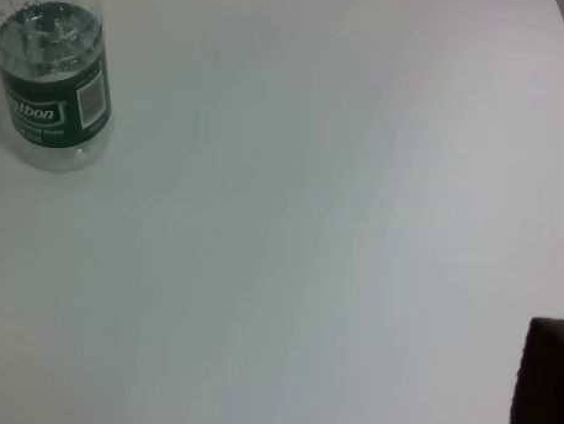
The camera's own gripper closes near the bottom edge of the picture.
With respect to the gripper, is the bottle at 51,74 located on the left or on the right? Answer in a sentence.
Aligning the TCP with the bottle at 51,74 requires a shift to the left.
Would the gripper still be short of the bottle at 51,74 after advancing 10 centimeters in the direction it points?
Yes.
